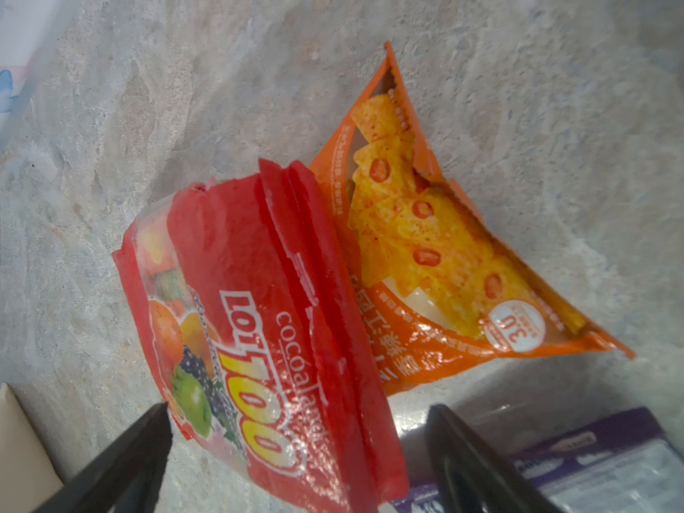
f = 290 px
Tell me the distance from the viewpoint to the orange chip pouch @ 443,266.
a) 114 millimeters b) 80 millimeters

a)

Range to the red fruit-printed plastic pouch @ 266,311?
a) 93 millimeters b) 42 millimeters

a)

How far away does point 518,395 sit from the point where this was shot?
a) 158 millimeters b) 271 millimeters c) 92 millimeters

a)

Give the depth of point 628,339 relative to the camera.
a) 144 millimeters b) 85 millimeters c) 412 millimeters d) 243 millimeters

a)

